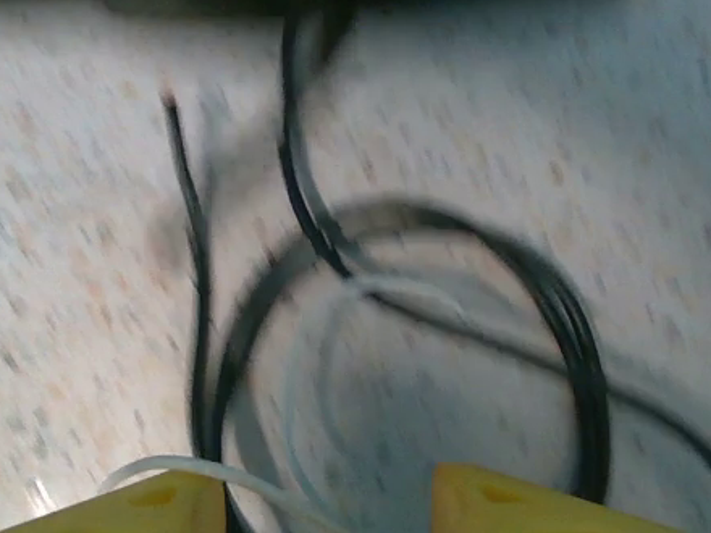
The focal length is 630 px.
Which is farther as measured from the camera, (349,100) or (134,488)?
(349,100)

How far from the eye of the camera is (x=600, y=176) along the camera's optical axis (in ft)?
0.493

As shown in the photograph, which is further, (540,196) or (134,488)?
(540,196)

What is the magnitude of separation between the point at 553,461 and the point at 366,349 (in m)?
0.045

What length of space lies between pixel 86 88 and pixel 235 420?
97 millimetres

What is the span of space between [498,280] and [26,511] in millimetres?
118

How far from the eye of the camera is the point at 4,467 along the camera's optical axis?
0.141 m

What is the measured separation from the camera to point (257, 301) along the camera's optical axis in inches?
5.77

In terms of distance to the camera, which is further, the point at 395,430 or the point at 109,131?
the point at 109,131

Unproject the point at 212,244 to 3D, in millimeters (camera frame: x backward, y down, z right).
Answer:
(-151, -5, -35)

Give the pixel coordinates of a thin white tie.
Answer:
[231,475]

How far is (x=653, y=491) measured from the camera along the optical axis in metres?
0.133

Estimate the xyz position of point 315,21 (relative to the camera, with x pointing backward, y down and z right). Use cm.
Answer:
(-16.5, -6.5, -1.1)

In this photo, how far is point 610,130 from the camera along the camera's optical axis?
0.153 meters

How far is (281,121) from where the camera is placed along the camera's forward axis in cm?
15.8

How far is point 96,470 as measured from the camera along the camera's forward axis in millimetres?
139

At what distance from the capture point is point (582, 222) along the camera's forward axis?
0.486ft

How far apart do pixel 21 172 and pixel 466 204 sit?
0.114 metres
